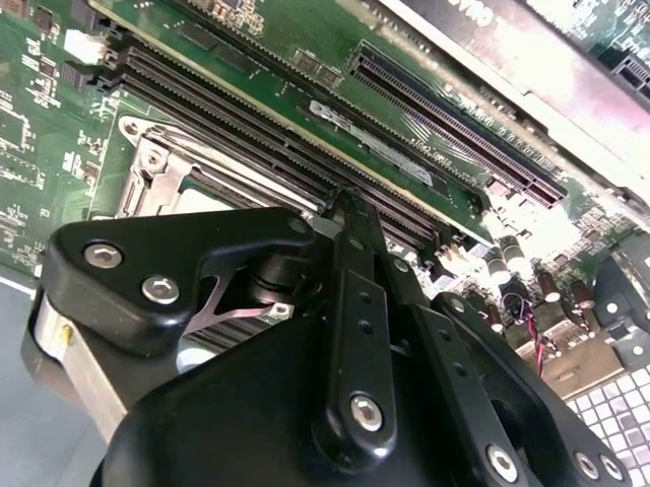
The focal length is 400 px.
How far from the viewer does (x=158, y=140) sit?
15.4cm

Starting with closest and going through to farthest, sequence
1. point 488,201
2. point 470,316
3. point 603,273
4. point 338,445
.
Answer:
point 338,445 → point 470,316 → point 488,201 → point 603,273

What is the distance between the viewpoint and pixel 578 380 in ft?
0.571

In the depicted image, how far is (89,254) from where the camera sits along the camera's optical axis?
74 millimetres

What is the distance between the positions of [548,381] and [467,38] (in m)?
0.178

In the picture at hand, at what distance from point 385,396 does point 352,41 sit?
0.108m

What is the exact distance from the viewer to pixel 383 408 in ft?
0.218

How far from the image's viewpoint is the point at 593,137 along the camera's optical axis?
6.9 cm

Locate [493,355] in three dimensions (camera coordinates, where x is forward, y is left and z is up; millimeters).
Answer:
(103, -44, -30)

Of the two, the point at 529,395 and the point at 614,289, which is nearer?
the point at 529,395

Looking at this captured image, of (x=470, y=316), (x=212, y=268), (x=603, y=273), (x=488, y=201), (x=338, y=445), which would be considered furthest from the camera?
(x=603, y=273)

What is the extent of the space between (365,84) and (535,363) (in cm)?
15.5

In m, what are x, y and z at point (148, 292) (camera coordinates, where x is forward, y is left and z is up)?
(0.072, 0.032, -0.009)

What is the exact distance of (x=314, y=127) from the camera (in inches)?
4.64

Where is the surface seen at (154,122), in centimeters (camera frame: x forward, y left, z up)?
(15.2, 6.4, 4.5)

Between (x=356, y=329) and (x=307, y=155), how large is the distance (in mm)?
86

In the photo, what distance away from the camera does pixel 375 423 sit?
6.4 cm

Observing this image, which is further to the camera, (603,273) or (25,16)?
(603,273)

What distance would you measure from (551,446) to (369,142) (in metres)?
0.094

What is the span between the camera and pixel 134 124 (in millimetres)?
155

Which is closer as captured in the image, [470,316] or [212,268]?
[212,268]

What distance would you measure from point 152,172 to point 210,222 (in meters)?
0.077

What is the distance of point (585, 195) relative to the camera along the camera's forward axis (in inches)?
6.06
